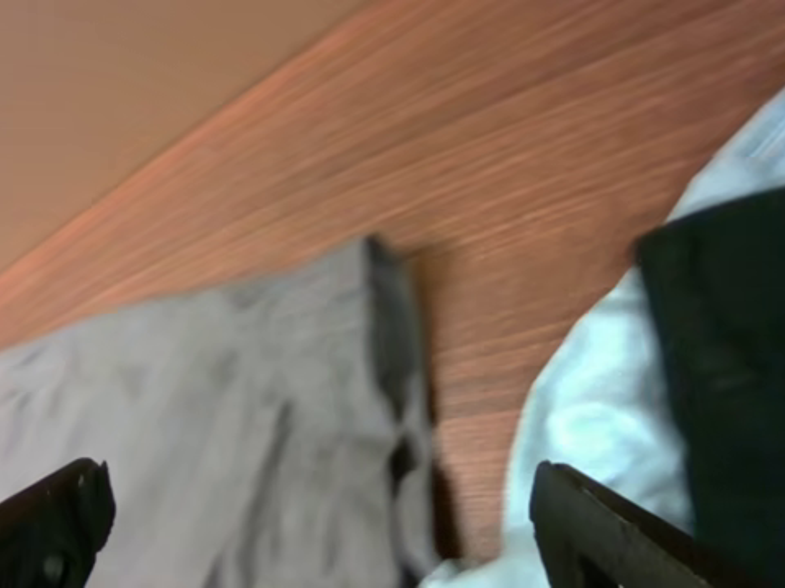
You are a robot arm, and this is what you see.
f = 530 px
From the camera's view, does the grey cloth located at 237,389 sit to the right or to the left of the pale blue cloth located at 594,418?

Left

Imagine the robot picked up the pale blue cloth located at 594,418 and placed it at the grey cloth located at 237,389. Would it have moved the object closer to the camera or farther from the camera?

Farther

